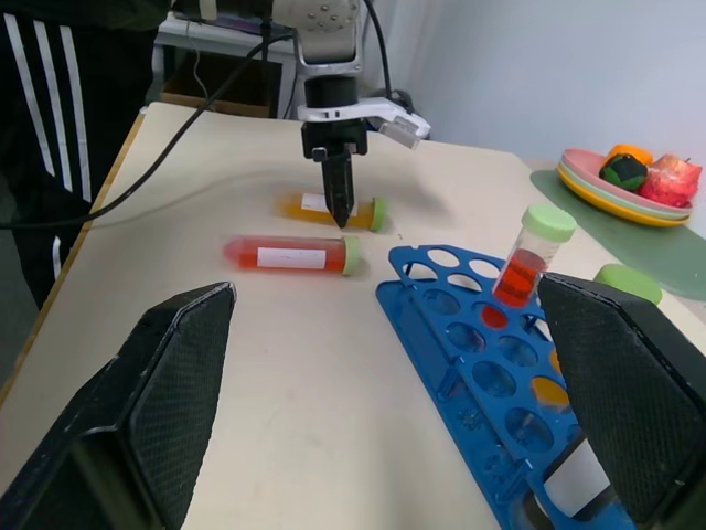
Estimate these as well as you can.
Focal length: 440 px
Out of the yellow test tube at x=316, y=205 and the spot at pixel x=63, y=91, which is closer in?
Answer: the yellow test tube at x=316, y=205
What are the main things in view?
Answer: Capped tubes, a blue rack, another robot arm, stacked plates with fruit, a table
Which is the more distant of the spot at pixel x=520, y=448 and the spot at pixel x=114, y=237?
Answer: the spot at pixel x=114, y=237
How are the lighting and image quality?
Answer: Brightly lit, slightly soft and grainy
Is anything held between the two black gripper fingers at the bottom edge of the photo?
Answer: No, the two black fingers are open with nothing held between them.
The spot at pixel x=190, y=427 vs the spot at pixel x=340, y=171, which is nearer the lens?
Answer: the spot at pixel x=190, y=427
